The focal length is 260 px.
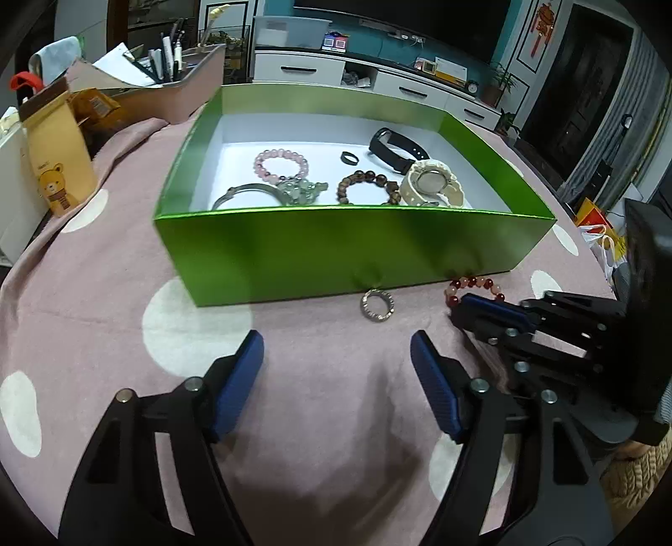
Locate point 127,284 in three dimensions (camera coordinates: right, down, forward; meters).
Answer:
(-0.144, 0.013, 0.135)

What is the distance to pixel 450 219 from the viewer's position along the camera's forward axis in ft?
0.405

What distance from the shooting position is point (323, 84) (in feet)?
4.745

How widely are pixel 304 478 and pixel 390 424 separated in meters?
0.055

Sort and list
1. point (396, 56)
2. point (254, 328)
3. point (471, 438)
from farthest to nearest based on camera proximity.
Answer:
point (396, 56)
point (254, 328)
point (471, 438)

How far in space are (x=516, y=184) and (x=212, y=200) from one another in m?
0.277

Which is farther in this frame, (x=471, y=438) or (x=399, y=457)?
(x=399, y=457)

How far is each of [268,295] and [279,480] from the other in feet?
0.341

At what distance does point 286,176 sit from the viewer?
22.8 cm

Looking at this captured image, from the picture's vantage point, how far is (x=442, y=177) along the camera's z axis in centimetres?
22.8

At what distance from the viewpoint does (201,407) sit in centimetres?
6.5

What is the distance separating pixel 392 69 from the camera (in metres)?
1.379

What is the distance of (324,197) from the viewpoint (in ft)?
0.718

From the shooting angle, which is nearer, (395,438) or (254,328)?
(395,438)

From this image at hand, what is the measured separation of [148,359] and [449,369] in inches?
6.08

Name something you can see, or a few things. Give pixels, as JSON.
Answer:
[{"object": "silver ring", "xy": [376, 304]}]

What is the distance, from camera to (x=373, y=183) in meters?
0.247

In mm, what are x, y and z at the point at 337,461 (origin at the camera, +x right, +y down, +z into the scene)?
(1, 100, 104)
